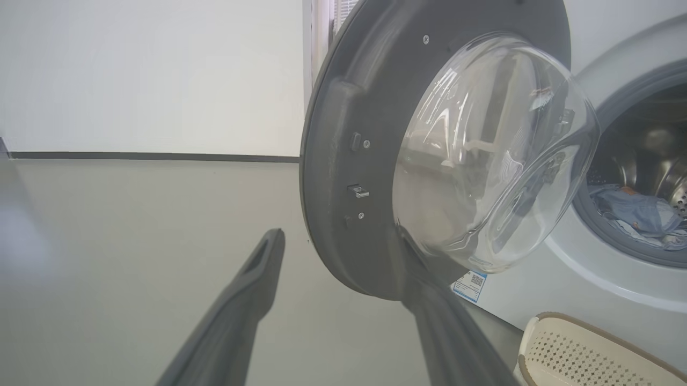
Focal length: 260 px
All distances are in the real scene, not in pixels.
The estimated distance from the point at 308,197 to the point at 312,271 is 614 mm.
The image puts the point at 317,354 at a depth of 581 mm.
The point at 601,370 appears at a camera distance of 515 mm.
The image puts the point at 308,197 at a depth of 240 mm.
From the lens, the point at 519,293 is about 624 mm away.
Taking depth into account, the point at 519,293 and the point at 536,304 are 40 mm apart.
Measured point to point, the point at 601,370 and the point at 571,355 are 56 mm apart.
